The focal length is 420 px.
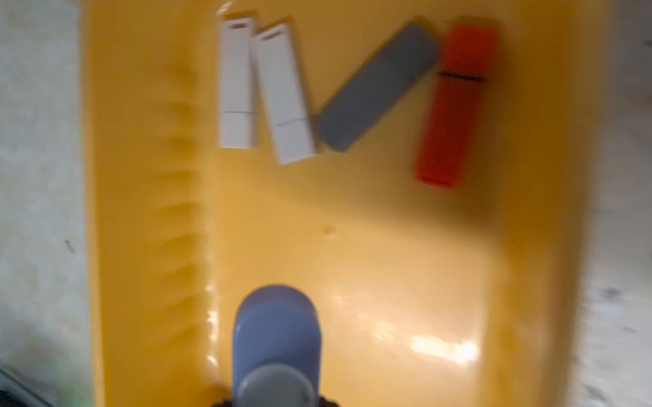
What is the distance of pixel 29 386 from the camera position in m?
0.280

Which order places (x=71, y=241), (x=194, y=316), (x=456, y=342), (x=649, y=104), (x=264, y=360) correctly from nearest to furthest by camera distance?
(x=264, y=360)
(x=649, y=104)
(x=456, y=342)
(x=194, y=316)
(x=71, y=241)

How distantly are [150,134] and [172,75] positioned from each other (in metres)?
0.026

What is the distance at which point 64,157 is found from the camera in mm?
236

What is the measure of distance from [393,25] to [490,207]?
7.4 cm

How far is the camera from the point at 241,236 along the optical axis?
0.651ft

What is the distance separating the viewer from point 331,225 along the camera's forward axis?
0.185 meters

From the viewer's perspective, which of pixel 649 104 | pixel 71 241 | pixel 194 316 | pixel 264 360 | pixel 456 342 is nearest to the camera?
pixel 264 360

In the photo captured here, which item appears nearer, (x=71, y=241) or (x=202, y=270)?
(x=202, y=270)

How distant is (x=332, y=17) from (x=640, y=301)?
5.67 inches

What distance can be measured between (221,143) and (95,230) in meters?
0.070

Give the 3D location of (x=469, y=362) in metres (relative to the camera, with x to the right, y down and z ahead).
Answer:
(0.053, 0.058, 0.177)

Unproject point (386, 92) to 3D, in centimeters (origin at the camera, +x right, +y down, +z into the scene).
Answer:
(2.1, -4.0, 16.4)

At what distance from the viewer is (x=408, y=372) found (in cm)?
18.4

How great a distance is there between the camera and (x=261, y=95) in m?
0.184

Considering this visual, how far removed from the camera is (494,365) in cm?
17.3

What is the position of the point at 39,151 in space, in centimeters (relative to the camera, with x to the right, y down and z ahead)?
(-18.7, -3.2, 24.3)

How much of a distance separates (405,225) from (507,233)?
35 mm

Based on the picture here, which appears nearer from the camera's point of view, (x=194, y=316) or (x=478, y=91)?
(x=478, y=91)

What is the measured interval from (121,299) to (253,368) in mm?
103

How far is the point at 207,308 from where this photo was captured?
20.8cm

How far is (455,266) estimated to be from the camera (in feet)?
0.567
